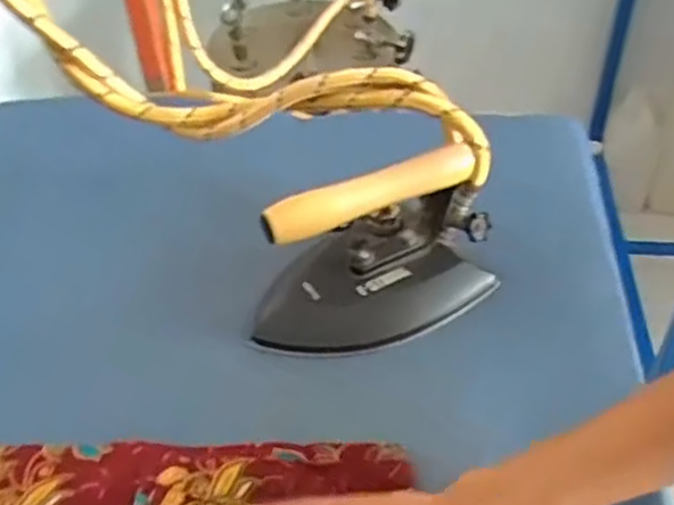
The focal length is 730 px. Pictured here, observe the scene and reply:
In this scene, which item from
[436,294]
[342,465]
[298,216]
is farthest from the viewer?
[436,294]

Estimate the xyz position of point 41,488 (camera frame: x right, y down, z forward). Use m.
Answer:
(-0.198, 0.158, 0.487)

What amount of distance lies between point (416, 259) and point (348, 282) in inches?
2.35

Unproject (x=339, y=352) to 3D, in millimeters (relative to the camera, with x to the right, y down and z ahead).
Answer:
(2, 77, 560)

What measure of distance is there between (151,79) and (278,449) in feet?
1.73

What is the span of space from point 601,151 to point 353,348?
1717mm

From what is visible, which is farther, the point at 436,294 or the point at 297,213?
the point at 436,294

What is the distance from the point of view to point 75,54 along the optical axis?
1.977 feet

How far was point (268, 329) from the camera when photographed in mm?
566

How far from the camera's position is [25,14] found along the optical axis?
1.873 feet

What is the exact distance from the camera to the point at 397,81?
0.59m

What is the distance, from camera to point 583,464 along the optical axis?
1.320 ft

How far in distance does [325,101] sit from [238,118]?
79 millimetres

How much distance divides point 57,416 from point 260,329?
0.19 meters

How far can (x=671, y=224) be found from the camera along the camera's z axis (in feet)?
6.79

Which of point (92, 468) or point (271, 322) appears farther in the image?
point (271, 322)

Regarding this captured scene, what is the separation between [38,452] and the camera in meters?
0.51

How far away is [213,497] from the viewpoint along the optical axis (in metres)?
0.47

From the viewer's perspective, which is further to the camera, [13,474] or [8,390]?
[8,390]

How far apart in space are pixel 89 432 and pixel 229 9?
0.87 m

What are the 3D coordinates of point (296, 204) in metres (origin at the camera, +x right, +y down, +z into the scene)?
(-0.029, -0.034, 0.520)

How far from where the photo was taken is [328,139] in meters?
1.17

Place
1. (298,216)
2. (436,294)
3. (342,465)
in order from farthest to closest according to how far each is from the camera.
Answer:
1. (436,294)
2. (298,216)
3. (342,465)
